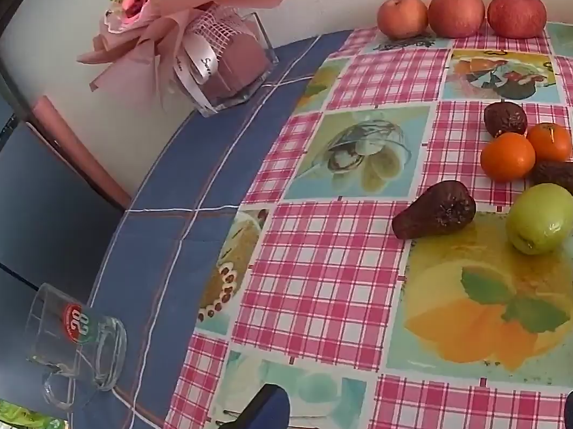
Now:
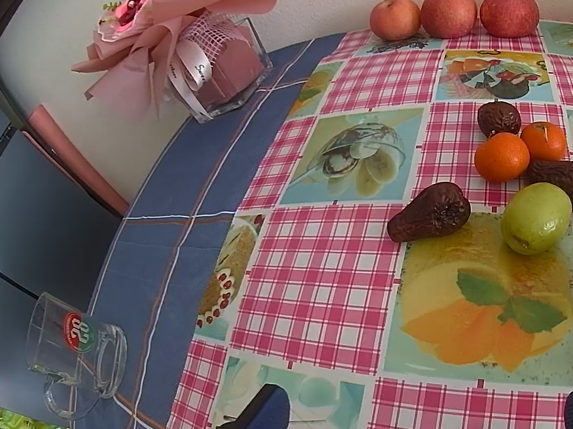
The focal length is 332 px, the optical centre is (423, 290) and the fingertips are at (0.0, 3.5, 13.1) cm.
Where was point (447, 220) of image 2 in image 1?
[452, 219]
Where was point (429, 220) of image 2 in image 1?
[434, 218]
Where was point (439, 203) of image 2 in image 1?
[444, 201]
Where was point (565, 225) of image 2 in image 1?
[570, 226]
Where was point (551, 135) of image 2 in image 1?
[557, 137]
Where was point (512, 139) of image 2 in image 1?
[518, 139]
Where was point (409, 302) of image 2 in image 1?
[412, 299]
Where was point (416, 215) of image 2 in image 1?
[422, 213]
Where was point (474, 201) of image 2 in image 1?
[479, 200]
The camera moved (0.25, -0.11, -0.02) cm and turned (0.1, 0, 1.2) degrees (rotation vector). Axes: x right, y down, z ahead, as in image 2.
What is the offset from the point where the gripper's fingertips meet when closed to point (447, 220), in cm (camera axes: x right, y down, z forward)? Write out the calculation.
In image 1: (452, 219)
Lens distortion: small
Without the rotation = (452, 219) rotated by (-0.1, 0, -1.2) degrees = (451, 219)
Parallax in x = 451 - 447 = 4 px, too small to triangulate
Estimated depth ≈ 20.1 cm
Right of the camera = (x - centre x) * depth / focal length = (447 - 423) * 20.1 / 332 = 1.5 cm
Down from the camera = (y - centre y) * depth / focal length = (220 - 290) * 20.1 / 332 = -4.2 cm
From the fingertips = (right, down, depth) - fingertips = (1.5, -4.2, 20.1) - (0.0, 3.5, 13.1) = (1.5, -7.7, 7.0) cm
Between the fingers? no
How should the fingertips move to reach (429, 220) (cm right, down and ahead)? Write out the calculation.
In image 1: (434, 218)
Lens distortion: small
Without the rotation = (434, 218) rotated by (-0.1, 0, -1.2) degrees = (432, 218)
Parallax in x = 432 - 429 = 3 px, too small to triangulate
Estimated depth ≈ 20.2 cm
Right of the camera = (x - centre x) * depth / focal length = (429 - 423) * 20.2 / 332 = 0.4 cm
Down from the camera = (y - centre y) * depth / focal length = (220 - 290) * 20.2 / 332 = -4.3 cm
From the fingertips = (right, down, depth) - fingertips = (0.4, -4.3, 20.2) - (0.0, 3.5, 13.1) = (0.4, -7.8, 7.1) cm
Between the fingers? no
